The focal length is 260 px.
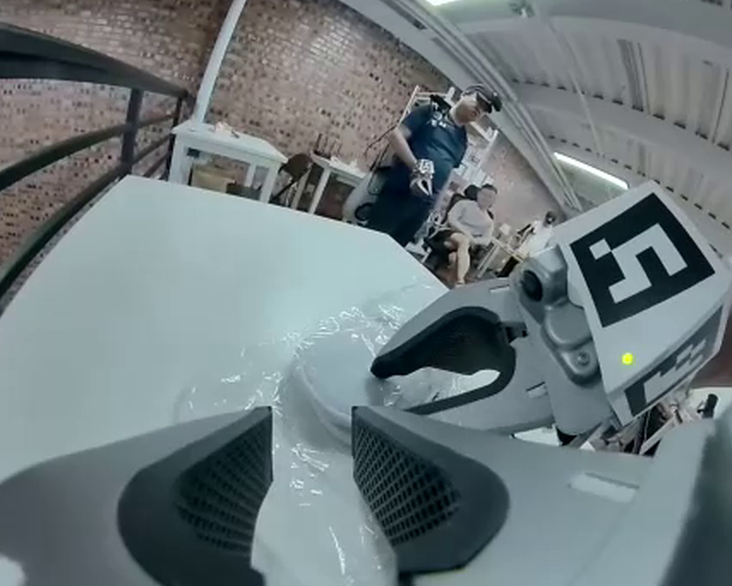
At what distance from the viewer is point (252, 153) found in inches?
43.99

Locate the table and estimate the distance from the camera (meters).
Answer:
[228,149], 1.050 meters

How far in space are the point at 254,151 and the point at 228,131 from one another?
33.5cm

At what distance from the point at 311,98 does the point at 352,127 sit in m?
0.557

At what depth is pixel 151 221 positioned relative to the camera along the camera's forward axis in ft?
0.821

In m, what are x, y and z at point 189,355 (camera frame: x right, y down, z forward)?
(-0.125, 0.047, 0.157)

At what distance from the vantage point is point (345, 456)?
16.0 cm

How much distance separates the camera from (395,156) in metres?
1.413

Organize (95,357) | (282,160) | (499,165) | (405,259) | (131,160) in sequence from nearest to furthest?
(95,357)
(405,259)
(131,160)
(282,160)
(499,165)

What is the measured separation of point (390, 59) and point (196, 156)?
247.9 centimetres

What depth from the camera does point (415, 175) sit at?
1.356m

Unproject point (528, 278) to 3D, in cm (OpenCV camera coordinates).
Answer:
(9.6, -0.8, 14.6)

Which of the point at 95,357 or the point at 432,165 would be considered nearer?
the point at 95,357

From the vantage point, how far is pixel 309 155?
8.287 feet

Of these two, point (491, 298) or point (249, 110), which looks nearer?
point (491, 298)

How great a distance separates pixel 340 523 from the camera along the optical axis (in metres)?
0.122

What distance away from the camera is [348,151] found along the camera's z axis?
2.728 meters

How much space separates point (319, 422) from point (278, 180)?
2.865 m
